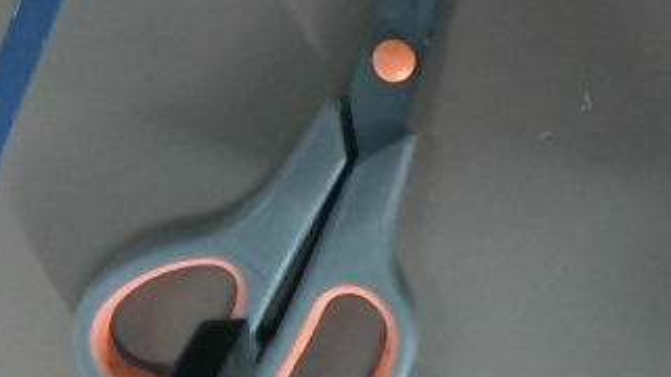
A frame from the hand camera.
Left or right of the gripper: the whole scissors? left
Depth estimate for the whole scissors, please. Measure in m. Number only. 0.236
